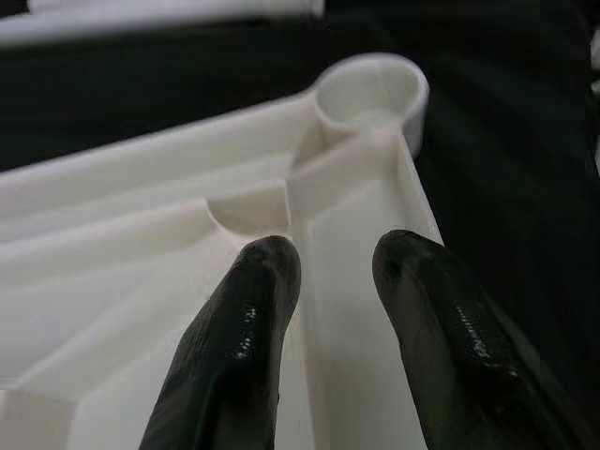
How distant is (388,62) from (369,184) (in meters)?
0.067

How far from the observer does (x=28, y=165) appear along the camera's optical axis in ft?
0.868

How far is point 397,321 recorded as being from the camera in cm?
8.8

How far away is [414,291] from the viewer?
0.073m

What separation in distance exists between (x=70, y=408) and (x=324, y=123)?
166mm

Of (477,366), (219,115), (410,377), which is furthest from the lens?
(219,115)

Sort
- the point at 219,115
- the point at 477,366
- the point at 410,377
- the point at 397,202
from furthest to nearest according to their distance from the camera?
the point at 219,115, the point at 397,202, the point at 410,377, the point at 477,366

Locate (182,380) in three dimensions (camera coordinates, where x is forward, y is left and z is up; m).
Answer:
(0.058, 0.018, -0.024)

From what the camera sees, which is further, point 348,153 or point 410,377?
point 348,153

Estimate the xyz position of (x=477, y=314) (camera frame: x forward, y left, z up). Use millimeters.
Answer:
(62, -28, -15)

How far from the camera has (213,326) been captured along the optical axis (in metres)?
0.063

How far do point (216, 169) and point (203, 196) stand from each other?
16 mm

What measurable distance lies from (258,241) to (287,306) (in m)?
0.017

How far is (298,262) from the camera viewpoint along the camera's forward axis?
94 millimetres

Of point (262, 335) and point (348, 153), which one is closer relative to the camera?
point (262, 335)

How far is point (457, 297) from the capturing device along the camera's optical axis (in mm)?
65

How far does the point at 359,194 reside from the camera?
181 millimetres

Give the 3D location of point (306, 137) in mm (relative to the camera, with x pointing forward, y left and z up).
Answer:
(194, -2, 44)

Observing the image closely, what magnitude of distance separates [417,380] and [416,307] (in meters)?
0.015

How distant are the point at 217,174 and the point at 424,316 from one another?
148 millimetres

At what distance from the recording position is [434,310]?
6.5cm

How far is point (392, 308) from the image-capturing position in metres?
0.091
